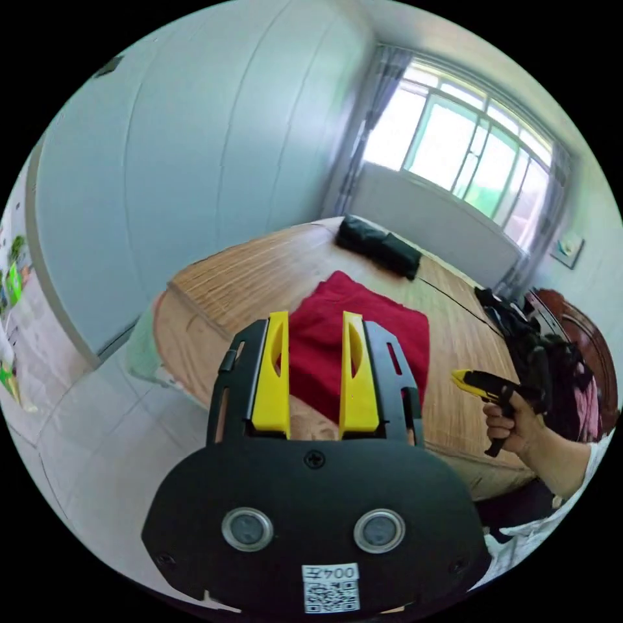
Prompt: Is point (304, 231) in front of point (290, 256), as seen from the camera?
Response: No

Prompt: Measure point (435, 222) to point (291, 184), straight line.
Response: 206.8 centimetres

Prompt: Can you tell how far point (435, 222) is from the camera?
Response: 213.6 centimetres

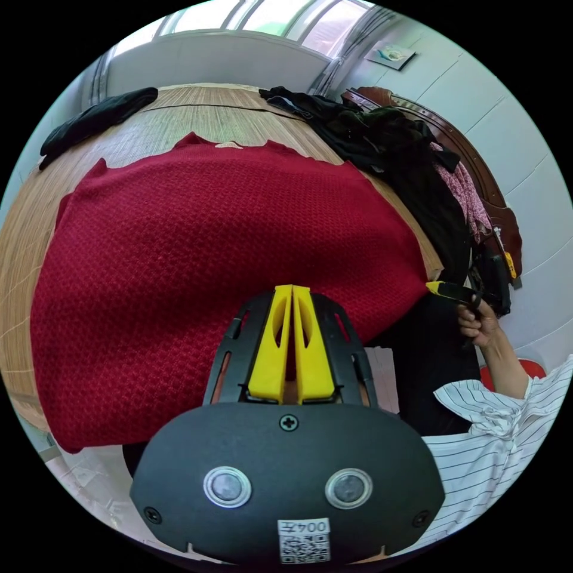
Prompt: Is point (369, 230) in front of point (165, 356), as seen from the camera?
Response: No

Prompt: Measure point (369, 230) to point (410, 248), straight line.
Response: 14.9 centimetres

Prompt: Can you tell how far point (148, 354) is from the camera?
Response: 10.6 centimetres

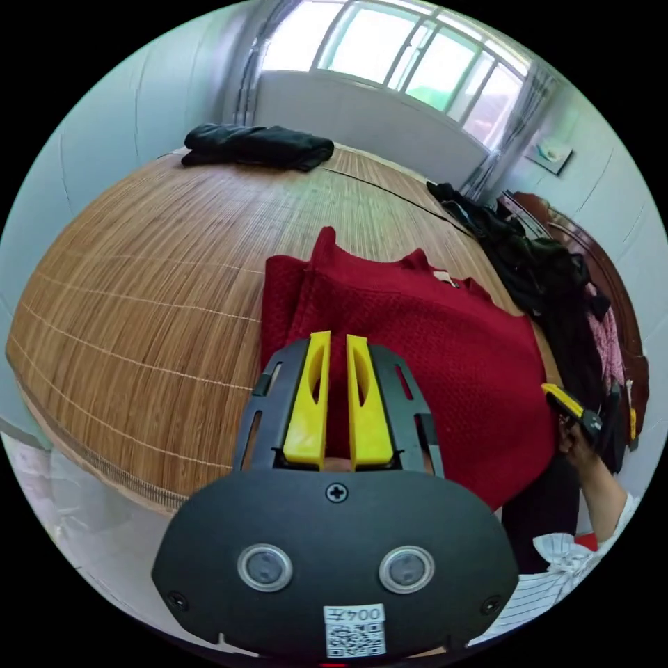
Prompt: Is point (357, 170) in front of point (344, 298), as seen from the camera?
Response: No

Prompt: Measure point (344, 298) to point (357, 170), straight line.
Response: 87.2 centimetres

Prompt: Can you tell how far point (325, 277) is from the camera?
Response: 21.7 centimetres

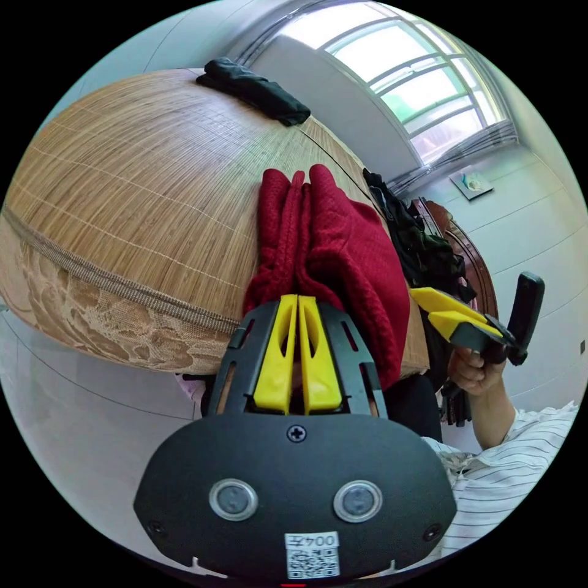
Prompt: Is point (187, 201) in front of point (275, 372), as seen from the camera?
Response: No

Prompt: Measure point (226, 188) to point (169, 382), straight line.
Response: 75.7 centimetres

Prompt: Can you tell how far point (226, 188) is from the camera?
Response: 24.0 centimetres

